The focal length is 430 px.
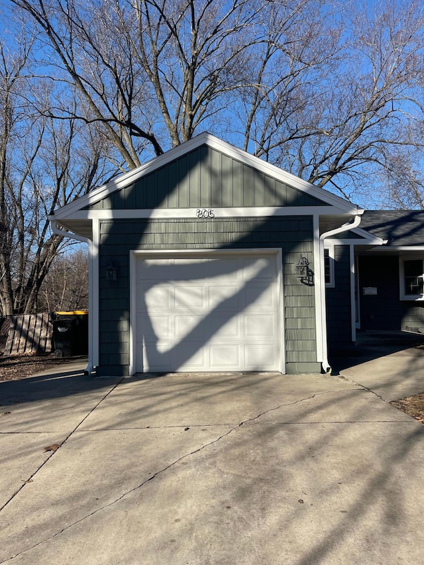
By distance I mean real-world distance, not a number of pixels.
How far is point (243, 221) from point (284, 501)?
17.5ft

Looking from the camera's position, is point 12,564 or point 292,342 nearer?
point 12,564

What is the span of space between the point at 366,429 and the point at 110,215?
5454mm

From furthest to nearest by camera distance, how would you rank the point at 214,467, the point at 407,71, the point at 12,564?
the point at 407,71 → the point at 214,467 → the point at 12,564

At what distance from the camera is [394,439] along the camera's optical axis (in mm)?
4352

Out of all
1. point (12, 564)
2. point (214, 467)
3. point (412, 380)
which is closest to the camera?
point (12, 564)

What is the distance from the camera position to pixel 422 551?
2.57 meters

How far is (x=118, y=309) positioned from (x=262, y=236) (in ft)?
9.48

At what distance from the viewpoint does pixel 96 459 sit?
4066 mm

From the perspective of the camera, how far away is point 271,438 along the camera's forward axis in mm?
4438

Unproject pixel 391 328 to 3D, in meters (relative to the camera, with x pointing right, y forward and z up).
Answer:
(5.53, 13.29, -1.41)

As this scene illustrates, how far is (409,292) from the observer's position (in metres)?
13.2

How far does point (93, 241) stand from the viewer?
25.7 feet

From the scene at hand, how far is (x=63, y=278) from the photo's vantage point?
2534cm

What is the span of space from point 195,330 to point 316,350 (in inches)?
86.2

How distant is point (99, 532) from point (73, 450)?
1616 mm

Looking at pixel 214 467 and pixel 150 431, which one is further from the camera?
pixel 150 431

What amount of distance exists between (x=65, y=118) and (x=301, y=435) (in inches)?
529

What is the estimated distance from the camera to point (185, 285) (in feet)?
26.0

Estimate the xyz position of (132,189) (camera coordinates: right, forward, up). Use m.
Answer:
(-1.43, 7.78, 1.69)

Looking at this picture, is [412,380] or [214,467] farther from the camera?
[412,380]

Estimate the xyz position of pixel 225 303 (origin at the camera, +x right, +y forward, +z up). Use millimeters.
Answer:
(248, 7859, -387)

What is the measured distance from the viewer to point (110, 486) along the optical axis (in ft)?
11.5
